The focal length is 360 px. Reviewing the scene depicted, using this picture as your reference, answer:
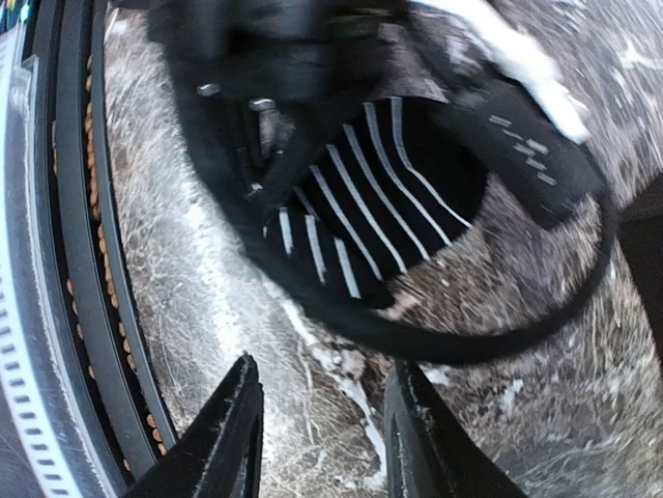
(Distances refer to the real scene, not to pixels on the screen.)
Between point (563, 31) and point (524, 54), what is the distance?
0.186 m

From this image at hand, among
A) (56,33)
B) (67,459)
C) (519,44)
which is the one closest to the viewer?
(519,44)

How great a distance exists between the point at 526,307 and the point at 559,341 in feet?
0.101

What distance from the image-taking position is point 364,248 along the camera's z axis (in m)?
0.161

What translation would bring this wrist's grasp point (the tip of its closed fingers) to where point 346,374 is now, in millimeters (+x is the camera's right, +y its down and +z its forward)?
(11, 27, 77)

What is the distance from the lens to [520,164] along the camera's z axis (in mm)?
83

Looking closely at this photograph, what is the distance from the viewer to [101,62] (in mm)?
173

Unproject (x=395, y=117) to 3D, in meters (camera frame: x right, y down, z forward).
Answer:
(0.036, -0.064, 0.163)

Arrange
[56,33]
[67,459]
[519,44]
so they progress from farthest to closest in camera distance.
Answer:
[56,33], [67,459], [519,44]

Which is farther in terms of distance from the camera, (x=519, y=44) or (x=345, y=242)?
(x=345, y=242)

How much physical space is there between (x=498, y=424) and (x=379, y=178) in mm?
140

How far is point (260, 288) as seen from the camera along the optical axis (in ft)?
0.529

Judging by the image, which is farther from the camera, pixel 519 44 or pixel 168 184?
pixel 168 184

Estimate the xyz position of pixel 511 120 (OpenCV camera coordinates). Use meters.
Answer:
(0.048, -0.033, 0.078)

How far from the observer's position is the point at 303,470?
154 mm

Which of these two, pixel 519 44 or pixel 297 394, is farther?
pixel 297 394

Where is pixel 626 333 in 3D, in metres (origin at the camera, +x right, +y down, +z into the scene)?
(0.183, 0.050, 0.155)

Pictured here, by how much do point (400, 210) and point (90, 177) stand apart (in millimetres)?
170

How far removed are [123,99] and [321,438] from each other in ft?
0.694

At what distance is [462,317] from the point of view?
158mm

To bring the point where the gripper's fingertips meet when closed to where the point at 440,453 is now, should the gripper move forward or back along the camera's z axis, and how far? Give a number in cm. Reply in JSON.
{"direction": "back", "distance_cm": 3.5}

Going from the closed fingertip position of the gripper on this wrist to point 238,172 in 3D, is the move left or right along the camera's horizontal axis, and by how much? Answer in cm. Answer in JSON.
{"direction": "left", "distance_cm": 3.3}

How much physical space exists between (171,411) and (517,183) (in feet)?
0.588

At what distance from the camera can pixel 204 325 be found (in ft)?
0.527

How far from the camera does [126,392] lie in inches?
6.21

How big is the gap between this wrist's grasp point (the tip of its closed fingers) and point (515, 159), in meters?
0.074

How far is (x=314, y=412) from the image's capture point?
15.7 centimetres
